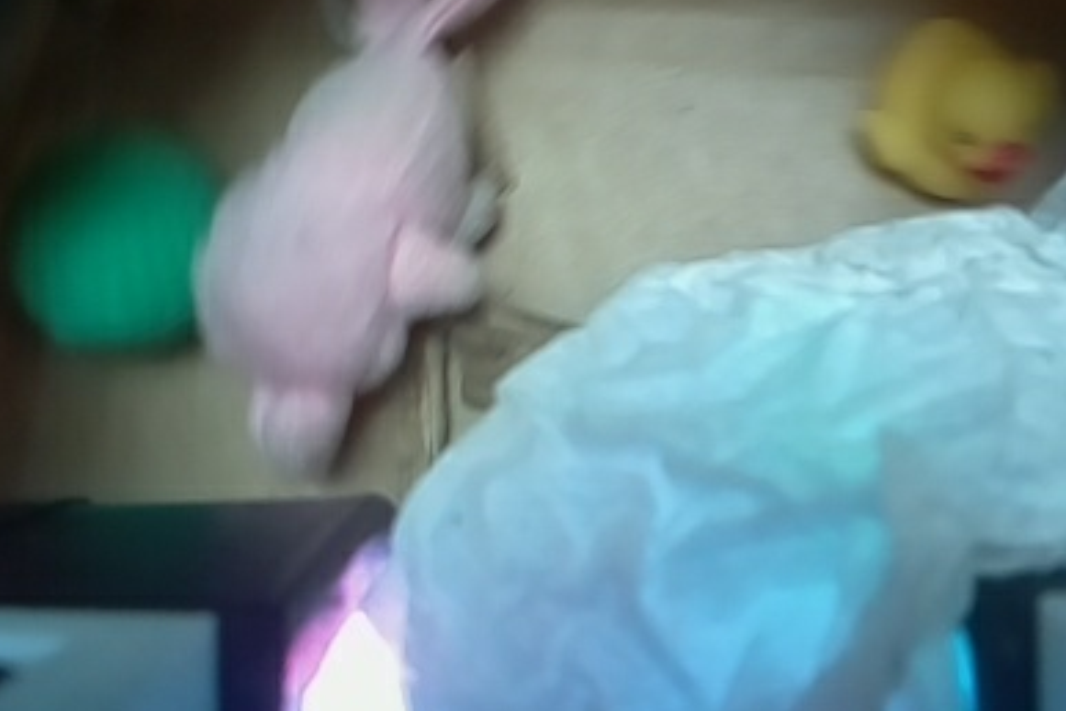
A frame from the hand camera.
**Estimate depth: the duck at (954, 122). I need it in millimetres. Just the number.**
162

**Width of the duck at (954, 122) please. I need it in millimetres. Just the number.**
31

